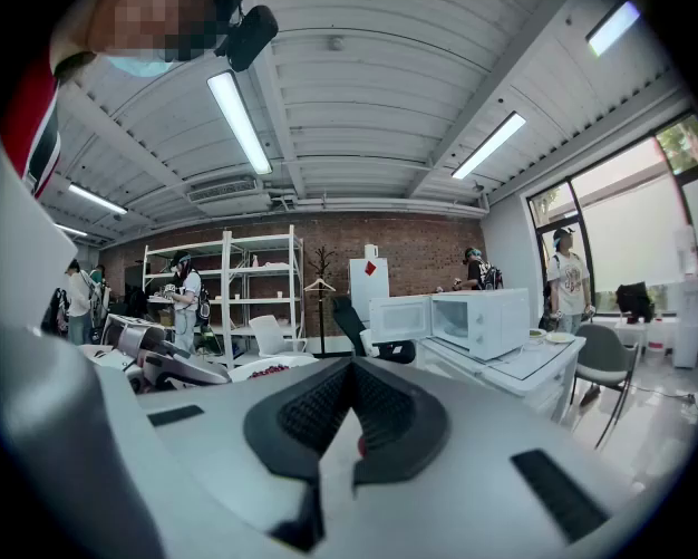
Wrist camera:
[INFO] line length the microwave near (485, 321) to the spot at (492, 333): 0.05 m
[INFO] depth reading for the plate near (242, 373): 0.19 m
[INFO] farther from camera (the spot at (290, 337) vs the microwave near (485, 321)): the spot at (290, 337)
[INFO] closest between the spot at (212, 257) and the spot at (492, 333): the spot at (492, 333)
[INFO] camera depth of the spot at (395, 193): 2.69 m
